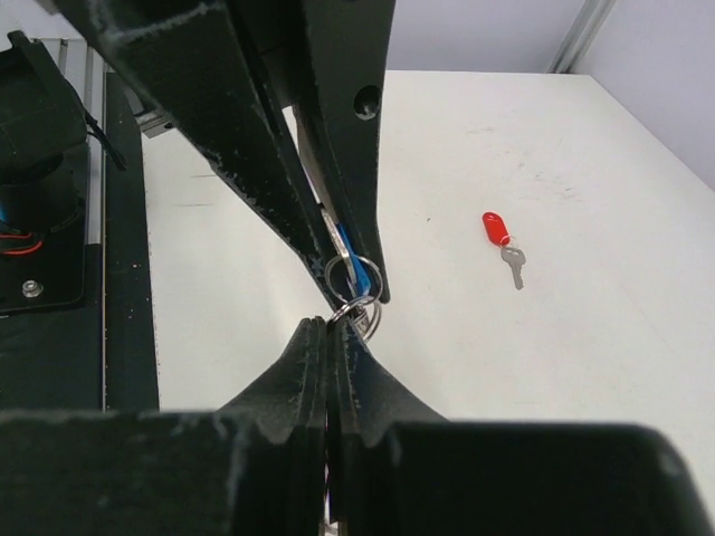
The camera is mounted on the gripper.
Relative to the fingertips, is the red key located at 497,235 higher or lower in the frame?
Higher
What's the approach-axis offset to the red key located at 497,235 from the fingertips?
Approx. 10.3 in
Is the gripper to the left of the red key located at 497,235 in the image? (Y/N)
Y
